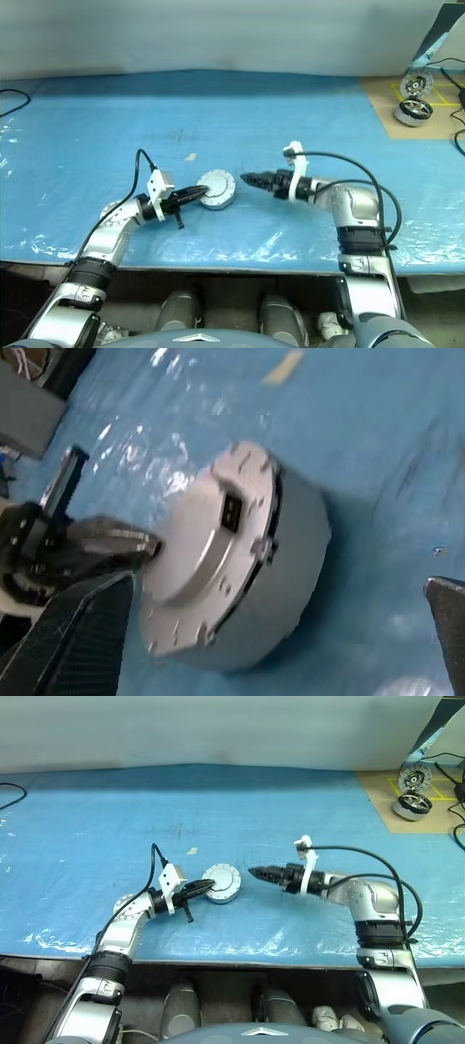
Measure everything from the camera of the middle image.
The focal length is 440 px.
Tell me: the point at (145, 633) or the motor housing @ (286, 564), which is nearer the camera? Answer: The motor housing @ (286, 564).
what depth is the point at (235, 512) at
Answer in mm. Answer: Approximately 162 mm.
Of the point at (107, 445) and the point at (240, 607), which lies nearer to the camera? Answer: I'd say the point at (240, 607).
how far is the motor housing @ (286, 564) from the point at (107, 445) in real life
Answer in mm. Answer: It comes to 401 mm.
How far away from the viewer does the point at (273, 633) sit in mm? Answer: Estimated at 158 mm.
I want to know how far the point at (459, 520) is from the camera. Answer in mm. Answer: Depth: 144 mm.
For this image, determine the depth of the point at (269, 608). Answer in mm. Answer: The camera is 151 mm from the point at (269, 608).
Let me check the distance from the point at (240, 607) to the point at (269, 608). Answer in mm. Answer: About 12 mm, straight-line.
